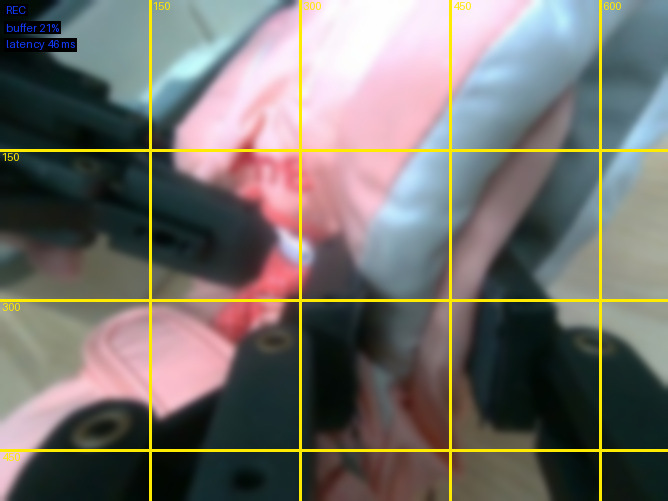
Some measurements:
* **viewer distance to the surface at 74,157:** 4 inches.
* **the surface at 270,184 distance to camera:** 4 inches.
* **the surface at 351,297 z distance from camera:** 3 inches.
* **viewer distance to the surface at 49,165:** 4 inches.
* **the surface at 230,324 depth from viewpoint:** 4 inches.
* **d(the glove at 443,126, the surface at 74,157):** 3 inches.
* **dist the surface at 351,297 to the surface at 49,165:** 3 inches.
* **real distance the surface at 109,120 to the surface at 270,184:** 2 inches.
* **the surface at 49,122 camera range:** 4 inches.
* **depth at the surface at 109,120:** 5 inches.
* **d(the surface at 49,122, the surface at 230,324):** 3 inches.
